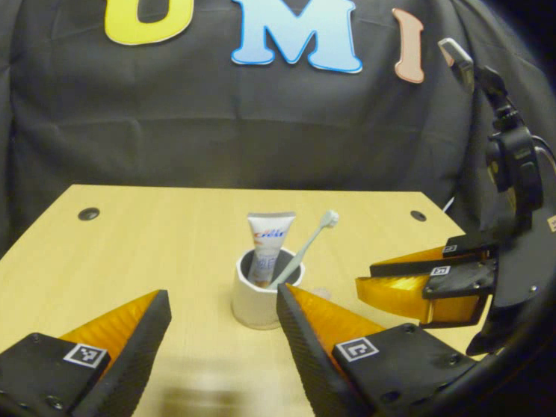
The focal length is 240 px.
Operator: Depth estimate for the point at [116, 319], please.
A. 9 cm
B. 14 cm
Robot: A. 9 cm
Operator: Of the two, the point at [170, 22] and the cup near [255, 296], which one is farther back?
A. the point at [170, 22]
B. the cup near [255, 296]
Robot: A. the point at [170, 22]
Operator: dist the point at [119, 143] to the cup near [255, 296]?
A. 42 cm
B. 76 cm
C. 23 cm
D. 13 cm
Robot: B. 76 cm
